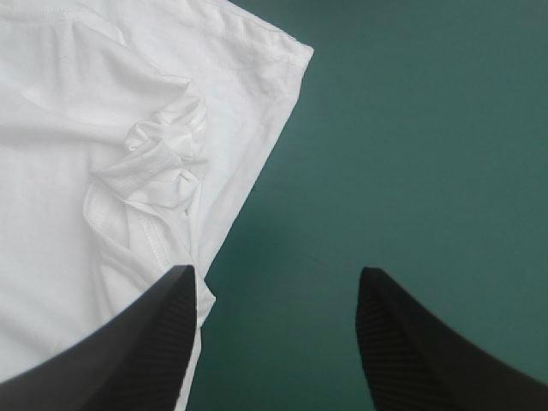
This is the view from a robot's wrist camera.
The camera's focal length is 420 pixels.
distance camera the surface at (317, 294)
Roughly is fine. 30 cm.
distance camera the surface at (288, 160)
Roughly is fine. 30 cm.
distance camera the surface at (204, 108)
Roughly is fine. 28 cm.
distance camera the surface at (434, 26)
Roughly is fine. 32 cm.
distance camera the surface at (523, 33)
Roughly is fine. 33 cm.
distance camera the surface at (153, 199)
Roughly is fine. 26 cm.
